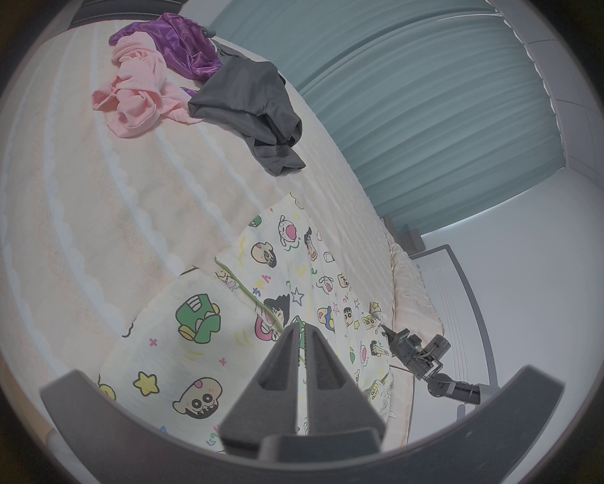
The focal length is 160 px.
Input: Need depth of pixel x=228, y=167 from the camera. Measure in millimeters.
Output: approx. 233 mm
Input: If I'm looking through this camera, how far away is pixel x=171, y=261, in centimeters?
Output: approx. 14 cm
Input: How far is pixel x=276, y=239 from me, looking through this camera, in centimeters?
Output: approx. 24 cm
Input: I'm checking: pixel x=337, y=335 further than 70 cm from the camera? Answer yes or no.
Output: no
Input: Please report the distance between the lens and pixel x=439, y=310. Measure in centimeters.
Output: approx. 78 cm
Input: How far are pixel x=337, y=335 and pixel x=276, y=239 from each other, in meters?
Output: approx. 0.22 m
